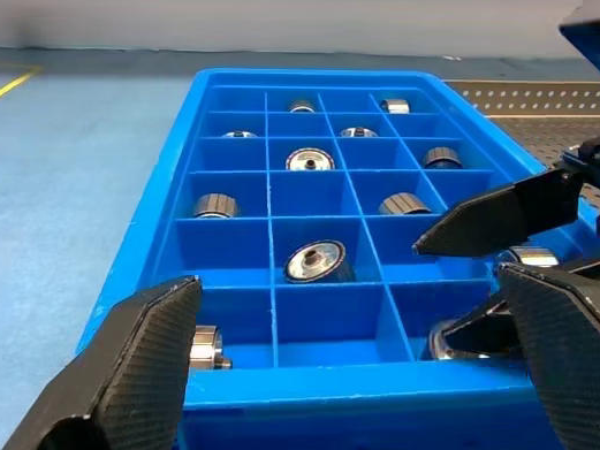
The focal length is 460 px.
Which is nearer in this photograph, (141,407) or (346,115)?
(141,407)

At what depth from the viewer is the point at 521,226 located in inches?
7.69

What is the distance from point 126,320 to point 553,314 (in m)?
0.076

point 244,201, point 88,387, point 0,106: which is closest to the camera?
point 88,387

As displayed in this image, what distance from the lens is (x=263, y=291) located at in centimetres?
19.7

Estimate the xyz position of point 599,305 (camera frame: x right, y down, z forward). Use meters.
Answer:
(0.049, 0.013, 0.073)

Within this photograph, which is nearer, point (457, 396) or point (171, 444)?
point (171, 444)

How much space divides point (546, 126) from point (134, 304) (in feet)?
1.826

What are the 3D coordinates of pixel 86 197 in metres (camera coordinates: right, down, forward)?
(-0.171, -0.022, 0.367)

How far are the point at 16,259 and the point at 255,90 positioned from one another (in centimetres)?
23.5

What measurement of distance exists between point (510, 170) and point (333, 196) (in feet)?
0.355

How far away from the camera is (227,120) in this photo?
363 millimetres

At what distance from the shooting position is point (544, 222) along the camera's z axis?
193 millimetres

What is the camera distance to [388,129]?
362mm

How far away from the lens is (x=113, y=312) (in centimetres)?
7.9

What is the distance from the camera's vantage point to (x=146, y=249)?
0.186 m

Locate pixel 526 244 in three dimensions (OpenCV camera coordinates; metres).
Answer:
(0.114, 0.010, 0.225)

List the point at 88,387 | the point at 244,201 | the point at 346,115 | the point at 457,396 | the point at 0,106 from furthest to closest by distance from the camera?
the point at 0,106, the point at 346,115, the point at 244,201, the point at 457,396, the point at 88,387

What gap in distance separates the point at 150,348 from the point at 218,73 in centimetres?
37.2

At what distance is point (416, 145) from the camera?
33.4 cm

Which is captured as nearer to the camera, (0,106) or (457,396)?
(457,396)

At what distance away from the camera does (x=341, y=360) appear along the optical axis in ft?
0.683

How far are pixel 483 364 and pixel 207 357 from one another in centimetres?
9.2
